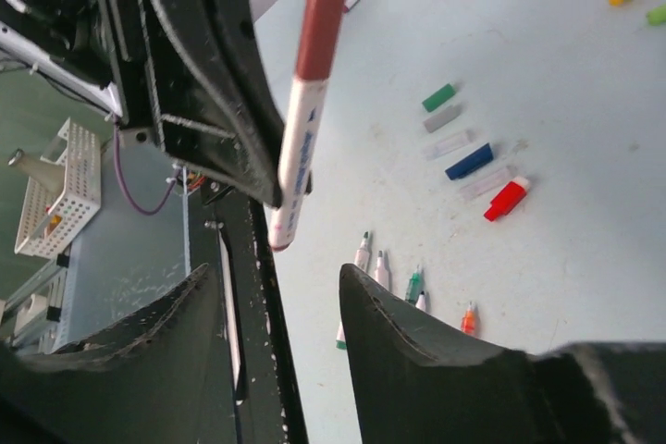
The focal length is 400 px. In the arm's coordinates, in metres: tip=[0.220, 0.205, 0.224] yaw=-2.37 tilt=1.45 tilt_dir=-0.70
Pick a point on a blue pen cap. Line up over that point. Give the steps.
Blue pen cap: pixel (473, 162)
Going straight down, the gripper lands at: (465, 360)
Error right in the picture: about 0.047 m
Error up in the picture: about 0.157 m
Picture right, in the arm's axes = (cos(yaw), sin(yaw)) = (cos(-2.37), sin(-2.37)) = (-0.717, -0.697)
Picture up, in the arm's axes = (-sin(yaw), cos(yaw)) = (0.697, -0.717)
Move = error right * picture right + error up * picture up = 0.047 * (-0.717, -0.697) + 0.157 * (0.697, -0.717) = (0.076, -0.145) m
Target = tip + move = (0.220, 0.205) + (0.076, -0.145) = (0.296, 0.060) m
Length of the move = sqrt(0.076^2 + (-0.145)^2) = 0.164 m
Already lined up (within 0.02 m)? 0.164 >= 0.02, so no
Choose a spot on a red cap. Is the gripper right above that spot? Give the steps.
Red cap: pixel (513, 191)
Going straight down, the gripper lands at: (465, 360)
Error right in the picture: about 0.068 m
Error up in the picture: about 0.115 m
Picture right, in the arm's axes = (cos(yaw), sin(yaw)) = (cos(-2.37), sin(-2.37)) = (-0.717, -0.697)
Picture up, in the arm's axes = (-sin(yaw), cos(yaw)) = (0.697, -0.717)
Move = error right * picture right + error up * picture up = 0.068 * (-0.717, -0.697) + 0.115 * (0.697, -0.717) = (0.031, -0.130) m
Target = tip + move = (0.220, 0.205) + (0.031, -0.130) = (0.251, 0.075) m
Length of the move = sqrt(0.031^2 + (-0.130)^2) = 0.134 m
Lined up (within 0.02 m)? 0.134 >= 0.02, so no
